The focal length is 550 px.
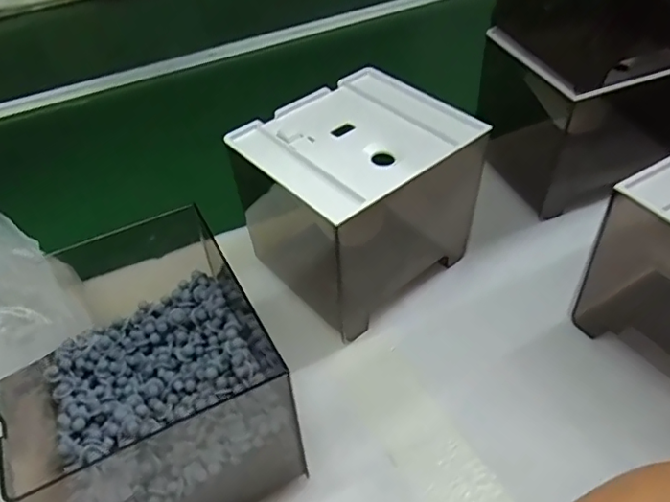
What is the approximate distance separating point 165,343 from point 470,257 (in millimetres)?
294

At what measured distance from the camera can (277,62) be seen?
72.4 cm

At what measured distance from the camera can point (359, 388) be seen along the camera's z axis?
0.420 m

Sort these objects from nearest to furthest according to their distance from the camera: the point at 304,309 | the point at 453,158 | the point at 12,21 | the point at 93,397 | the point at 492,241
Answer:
1. the point at 93,397
2. the point at 453,158
3. the point at 304,309
4. the point at 492,241
5. the point at 12,21

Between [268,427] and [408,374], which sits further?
[408,374]

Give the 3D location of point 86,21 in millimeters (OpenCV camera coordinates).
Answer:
(-535, -495, 1180)

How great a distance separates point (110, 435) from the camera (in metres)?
0.342

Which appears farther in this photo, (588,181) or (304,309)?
(588,181)

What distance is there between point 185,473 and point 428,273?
291 millimetres

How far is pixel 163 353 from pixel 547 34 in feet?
1.697

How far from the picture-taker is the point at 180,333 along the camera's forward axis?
1.296 ft

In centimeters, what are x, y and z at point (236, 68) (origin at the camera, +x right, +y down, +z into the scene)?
(-13.3, -24.7, 73.9)

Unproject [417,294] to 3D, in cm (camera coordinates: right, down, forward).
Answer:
(7.6, 4.0, 50.5)

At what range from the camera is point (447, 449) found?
0.383 meters

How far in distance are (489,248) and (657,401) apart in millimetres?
194

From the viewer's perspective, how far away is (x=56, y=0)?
3.798 ft

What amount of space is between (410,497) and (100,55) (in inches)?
46.95

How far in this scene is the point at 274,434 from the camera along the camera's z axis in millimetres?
316

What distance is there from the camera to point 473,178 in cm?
45.2

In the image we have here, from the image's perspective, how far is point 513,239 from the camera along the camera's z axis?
1.733 feet

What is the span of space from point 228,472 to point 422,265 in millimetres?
258

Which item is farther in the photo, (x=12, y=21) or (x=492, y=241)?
(x=12, y=21)

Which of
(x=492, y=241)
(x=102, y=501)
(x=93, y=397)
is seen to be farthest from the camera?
(x=492, y=241)
